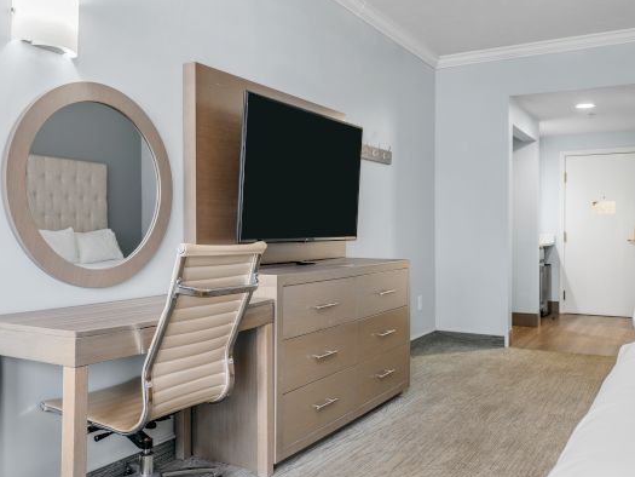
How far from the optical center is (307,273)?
2899mm

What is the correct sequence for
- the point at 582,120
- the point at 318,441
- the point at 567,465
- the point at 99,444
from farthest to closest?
1. the point at 582,120
2. the point at 318,441
3. the point at 99,444
4. the point at 567,465

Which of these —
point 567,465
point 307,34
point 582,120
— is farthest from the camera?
point 582,120

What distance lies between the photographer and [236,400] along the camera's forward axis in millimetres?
2722

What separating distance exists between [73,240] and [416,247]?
3.41 meters

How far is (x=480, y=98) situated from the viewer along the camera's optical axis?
18.0ft

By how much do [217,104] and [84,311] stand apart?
1.21m

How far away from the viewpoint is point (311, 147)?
11.0 ft

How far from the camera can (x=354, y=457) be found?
2.84m

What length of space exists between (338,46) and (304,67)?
0.48 meters

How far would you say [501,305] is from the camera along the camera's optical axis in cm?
545

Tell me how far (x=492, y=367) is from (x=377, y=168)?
5.57ft

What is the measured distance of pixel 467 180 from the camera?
557 cm

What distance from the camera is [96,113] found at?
244cm

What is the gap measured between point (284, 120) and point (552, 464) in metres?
2.00

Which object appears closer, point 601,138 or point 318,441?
point 318,441

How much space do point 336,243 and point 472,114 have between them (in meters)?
2.30

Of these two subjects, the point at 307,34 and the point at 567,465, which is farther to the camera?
the point at 307,34

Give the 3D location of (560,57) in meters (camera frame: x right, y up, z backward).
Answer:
(2.02, 1.50, -5.19)

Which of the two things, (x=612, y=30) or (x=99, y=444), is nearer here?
(x=99, y=444)

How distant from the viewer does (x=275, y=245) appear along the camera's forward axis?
3.38 m

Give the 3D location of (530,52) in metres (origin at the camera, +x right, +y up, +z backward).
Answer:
(1.80, 1.57, -5.27)

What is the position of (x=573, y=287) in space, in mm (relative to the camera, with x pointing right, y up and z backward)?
(3151, -602, -7672)
